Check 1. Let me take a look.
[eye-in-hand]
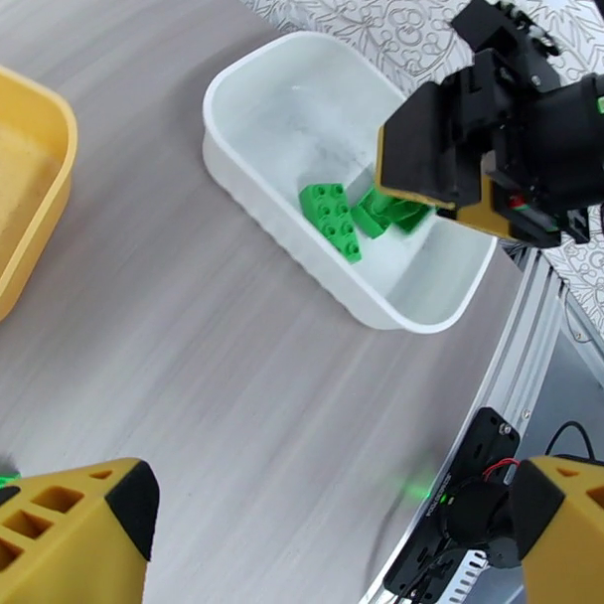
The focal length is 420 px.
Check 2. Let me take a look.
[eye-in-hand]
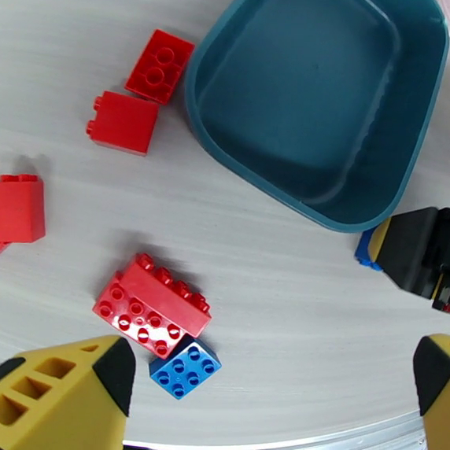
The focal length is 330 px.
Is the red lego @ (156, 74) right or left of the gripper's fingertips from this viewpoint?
left

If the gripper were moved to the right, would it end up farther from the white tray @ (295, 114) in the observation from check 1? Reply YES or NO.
YES

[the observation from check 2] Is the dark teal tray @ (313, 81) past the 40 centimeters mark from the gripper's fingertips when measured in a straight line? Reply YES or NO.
NO

